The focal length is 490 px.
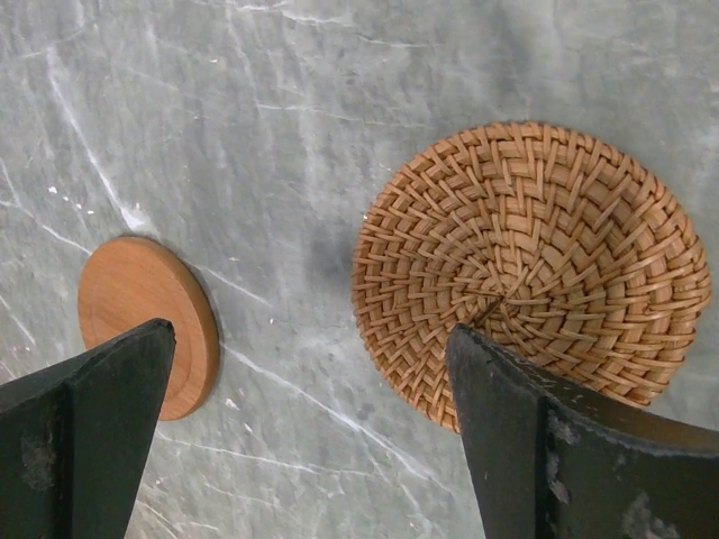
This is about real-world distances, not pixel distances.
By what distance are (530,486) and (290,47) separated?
0.147 metres

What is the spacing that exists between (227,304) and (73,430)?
0.375ft

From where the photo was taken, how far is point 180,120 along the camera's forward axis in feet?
0.628

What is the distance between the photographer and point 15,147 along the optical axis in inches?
9.63

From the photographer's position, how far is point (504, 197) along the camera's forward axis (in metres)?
0.141

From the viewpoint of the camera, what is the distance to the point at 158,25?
0.610ft

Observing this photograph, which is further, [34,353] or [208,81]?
[34,353]

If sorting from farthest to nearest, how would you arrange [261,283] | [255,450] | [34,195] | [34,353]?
[34,353]
[34,195]
[255,450]
[261,283]

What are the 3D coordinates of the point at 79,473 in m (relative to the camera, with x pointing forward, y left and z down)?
(0.091, 0.055, 0.040)

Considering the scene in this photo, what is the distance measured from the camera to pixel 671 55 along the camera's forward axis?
0.398 ft

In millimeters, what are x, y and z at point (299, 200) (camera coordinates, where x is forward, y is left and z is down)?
(175, 22, -25)

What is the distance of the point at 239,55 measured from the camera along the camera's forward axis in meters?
0.173

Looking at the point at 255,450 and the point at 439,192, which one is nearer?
the point at 439,192

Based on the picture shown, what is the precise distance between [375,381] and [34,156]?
0.210 metres

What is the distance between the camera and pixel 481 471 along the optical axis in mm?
117

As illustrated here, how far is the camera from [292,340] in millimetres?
191

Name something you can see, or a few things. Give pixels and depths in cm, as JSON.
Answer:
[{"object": "woven coaster", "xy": [526, 248], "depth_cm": 13.9}]

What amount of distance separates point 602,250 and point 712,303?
1.16 inches
